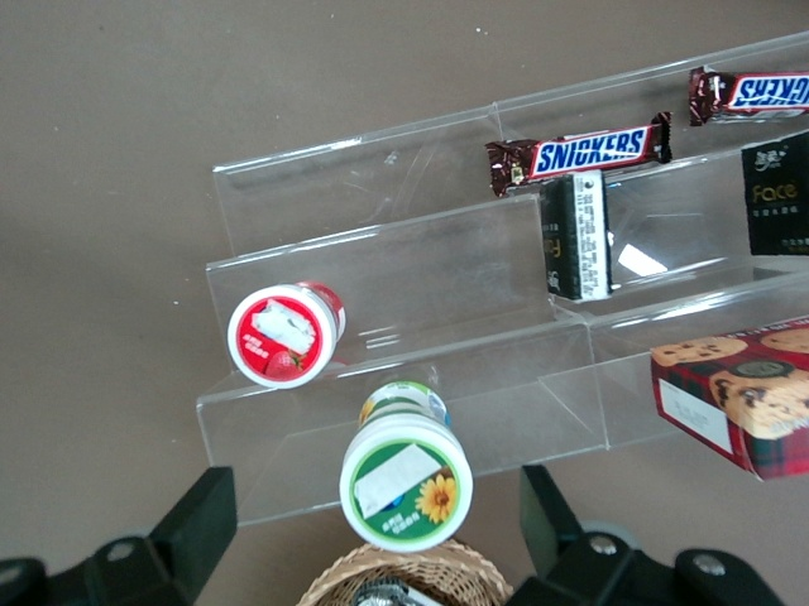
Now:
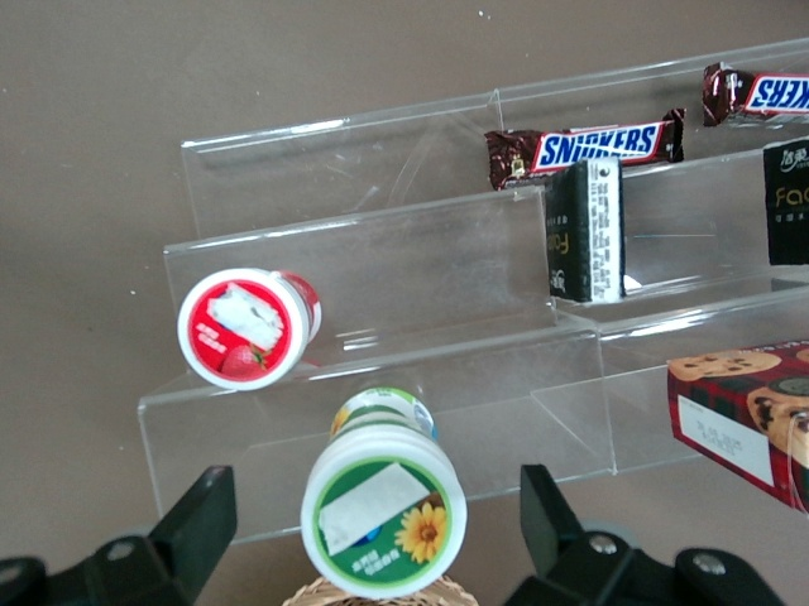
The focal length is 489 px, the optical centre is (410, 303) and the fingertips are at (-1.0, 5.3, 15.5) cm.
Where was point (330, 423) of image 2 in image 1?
[358, 413]
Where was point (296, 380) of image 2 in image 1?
[327, 378]
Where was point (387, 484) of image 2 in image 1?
[407, 461]
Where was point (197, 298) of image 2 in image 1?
[243, 313]
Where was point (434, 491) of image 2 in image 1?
[445, 466]
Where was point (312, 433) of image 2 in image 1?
[344, 422]
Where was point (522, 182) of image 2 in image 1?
[521, 188]
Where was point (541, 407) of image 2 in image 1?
[540, 392]
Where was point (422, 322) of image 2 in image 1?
[435, 321]
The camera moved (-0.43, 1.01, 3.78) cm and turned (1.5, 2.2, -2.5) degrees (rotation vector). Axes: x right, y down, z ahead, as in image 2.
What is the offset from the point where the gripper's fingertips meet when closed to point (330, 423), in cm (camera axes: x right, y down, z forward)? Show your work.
In image 1: (358, 413)
Lens distortion: small
Without the rotation = (358, 413) rotated by (-1.5, -2.2, 2.5) degrees = (333, 424)
Disparity in x = 333 - 330 = 3 px, too small to triangulate
Depth ≈ 24.4 cm
Right of the camera = (x - centre x) × depth / focal length = (330 - 410) × 24.4 / 489 = -4.0 cm
Down from the camera = (y - centre y) × depth / focal length = (423 - 303) × 24.4 / 489 = 6.0 cm
Offset = (right, down, depth) - fingertips = (-4.0, 6.0, 24.4) - (-1.0, 5.3, 15.5) = (-3.0, 0.7, 8.9) cm
Between the fingers? no
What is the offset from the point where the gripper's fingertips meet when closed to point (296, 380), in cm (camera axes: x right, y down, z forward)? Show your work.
In image 1: (327, 378)
Lens distortion: small
Without the rotation = (327, 378) rotated by (-1.5, -2.2, 2.5) degrees = (304, 388)
Disparity in x = 304 - 296 = 8 px, too small to triangulate
Depth ≈ 24.0 cm
Right of the camera = (x - centre x) × depth / focal length = (296 - 410) × 24.0 / 489 = -5.6 cm
Down from the camera = (y - centre y) × depth / focal length = (380 - 303) × 24.0 / 489 = 3.8 cm
Offset = (right, down, depth) - fingertips = (-5.6, 3.8, 24.0) - (-1.0, 5.3, 15.5) = (-4.6, -1.5, 8.5) cm
Between the fingers? no
